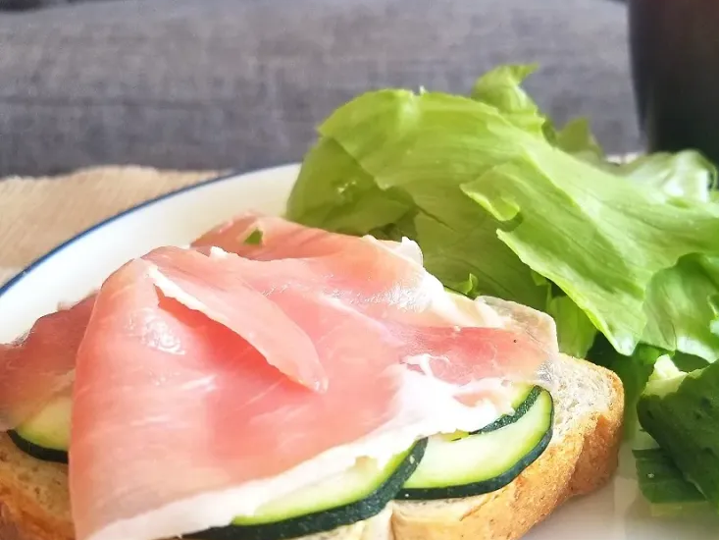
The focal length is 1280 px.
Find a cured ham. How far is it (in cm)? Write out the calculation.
Location: (262, 388)
Endpoints: (74, 435), (533, 337)
Size in pixels = √((533 - 74)² + (435 - 337)²) = 469 px
Actual size ≈ 9.2 cm
Depth = focal length · actual size / size in pixels = 1280 · 9.2 / 469 = 25.1 cm
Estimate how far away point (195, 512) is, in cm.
23.0
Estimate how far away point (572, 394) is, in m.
0.29
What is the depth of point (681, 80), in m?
0.38
